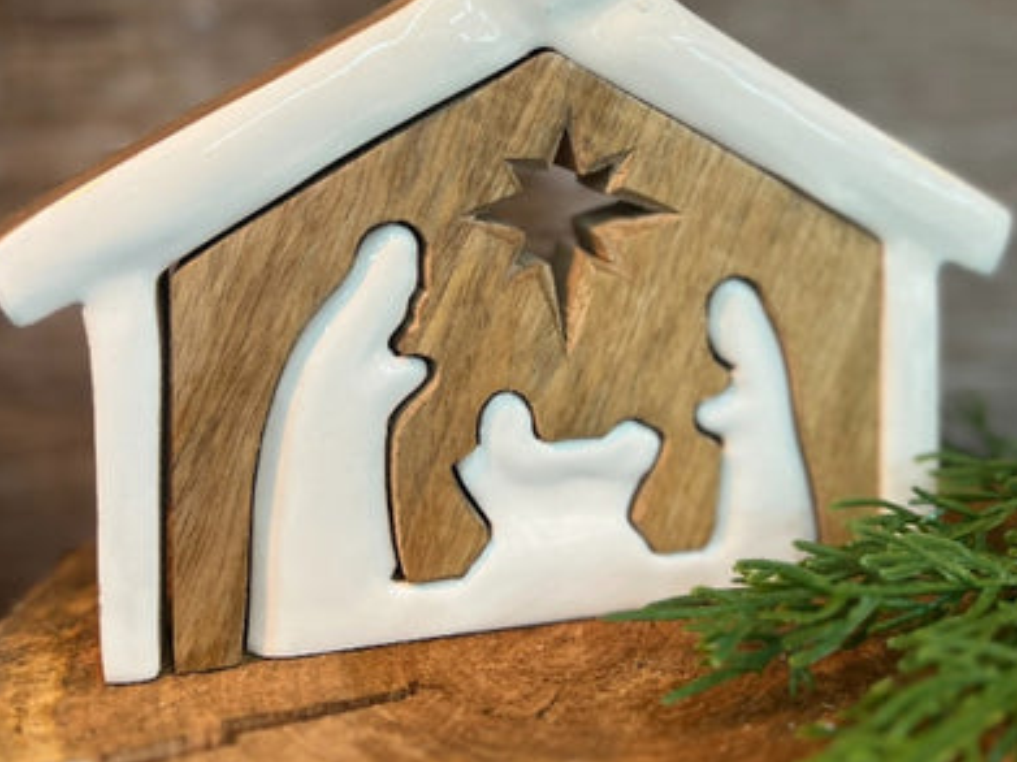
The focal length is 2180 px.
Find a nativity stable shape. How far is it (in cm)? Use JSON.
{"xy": [487, 305], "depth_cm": 39.4}
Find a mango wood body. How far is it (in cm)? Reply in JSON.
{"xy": [516, 328], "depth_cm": 39.6}
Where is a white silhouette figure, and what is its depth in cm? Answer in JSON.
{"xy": [503, 474], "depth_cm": 39.8}
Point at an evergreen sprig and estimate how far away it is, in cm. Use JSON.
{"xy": [997, 680], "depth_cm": 33.9}
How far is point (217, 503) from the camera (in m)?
0.380
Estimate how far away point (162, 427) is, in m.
0.375
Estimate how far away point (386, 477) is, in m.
0.389
